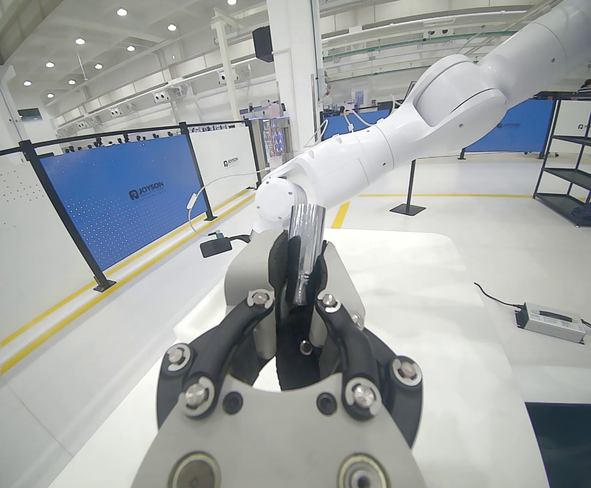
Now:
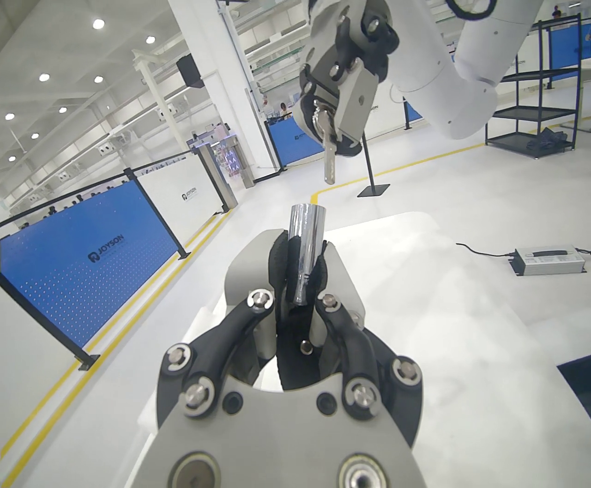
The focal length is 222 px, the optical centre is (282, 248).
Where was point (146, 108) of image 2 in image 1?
[209, 67]
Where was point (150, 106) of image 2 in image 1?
[213, 66]
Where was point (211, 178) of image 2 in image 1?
[254, 153]
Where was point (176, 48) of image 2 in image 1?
[256, 17]
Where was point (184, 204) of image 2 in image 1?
[223, 170]
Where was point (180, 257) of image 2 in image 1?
[206, 218]
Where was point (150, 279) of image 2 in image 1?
[175, 230]
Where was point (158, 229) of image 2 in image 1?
[194, 186]
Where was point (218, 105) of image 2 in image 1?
[280, 83]
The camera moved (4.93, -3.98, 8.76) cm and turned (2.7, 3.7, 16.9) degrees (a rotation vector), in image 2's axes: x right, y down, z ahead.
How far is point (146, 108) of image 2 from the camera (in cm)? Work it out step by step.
Same point in image 1: (209, 67)
Lens distortion: too large to triangulate
Estimated depth ≈ 510.9 cm
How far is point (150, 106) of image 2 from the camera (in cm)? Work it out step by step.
Same point in image 1: (213, 66)
Lens distortion: too large to triangulate
Estimated depth ≈ 509.0 cm
